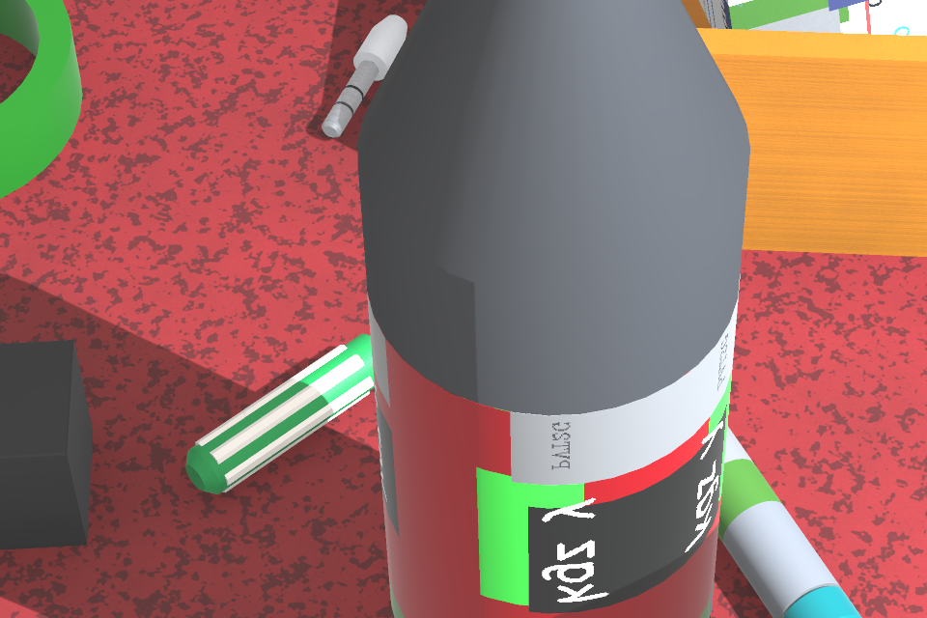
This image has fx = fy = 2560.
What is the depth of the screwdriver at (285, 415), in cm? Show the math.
Actual span: about 1.5 cm
Edge pixels: (269, 392), (302, 440)
Span in the image = sqrt((302 - 269)^2 + (440 - 392)^2) = 58 px
Depth = focal length * actual span / span in the image = 2560 * 1.5 / 58 = 66.2 cm
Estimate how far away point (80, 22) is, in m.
0.799
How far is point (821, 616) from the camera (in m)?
0.624
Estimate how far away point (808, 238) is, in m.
0.724
